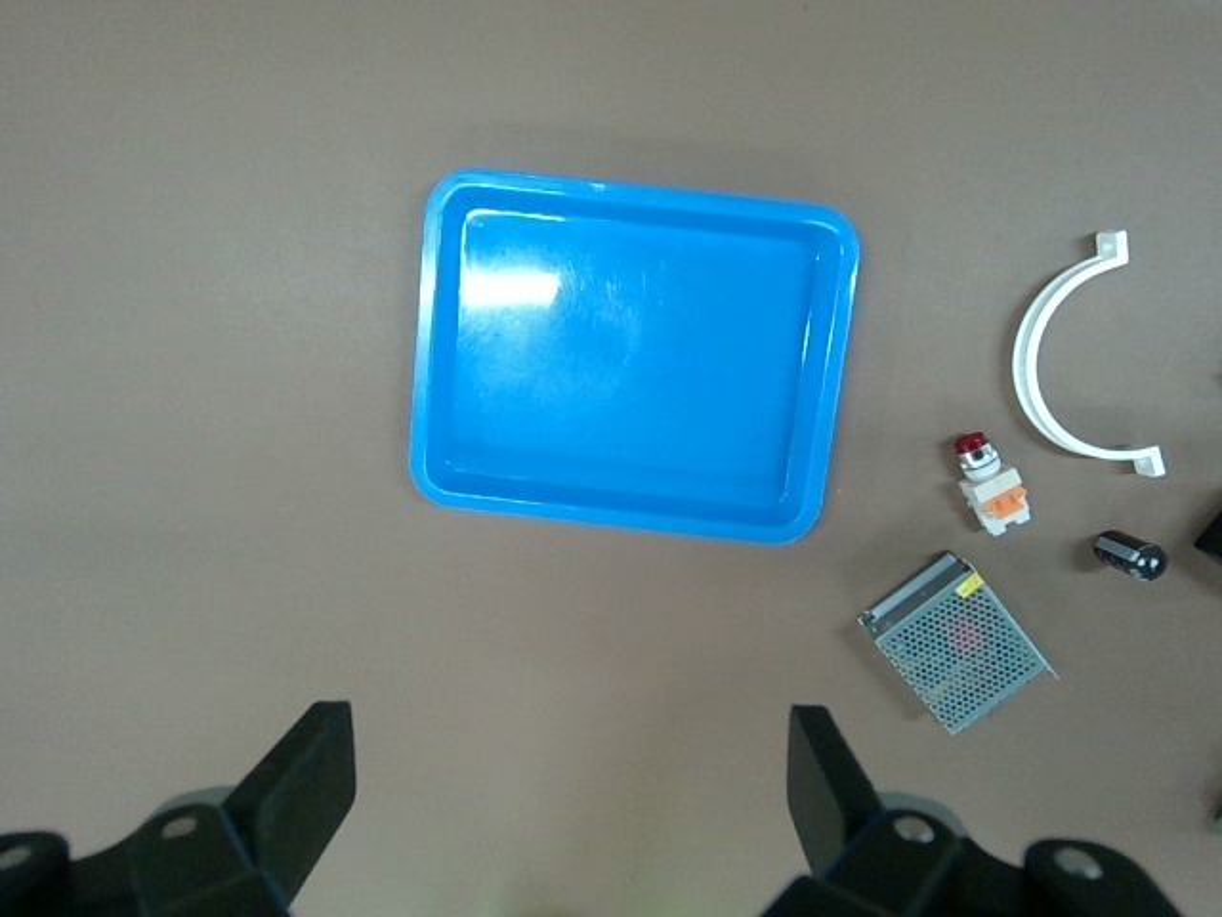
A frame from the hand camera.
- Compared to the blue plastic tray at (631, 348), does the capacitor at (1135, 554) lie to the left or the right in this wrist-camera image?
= right
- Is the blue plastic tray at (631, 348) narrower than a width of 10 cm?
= No
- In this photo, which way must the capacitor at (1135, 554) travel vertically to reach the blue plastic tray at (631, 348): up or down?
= up
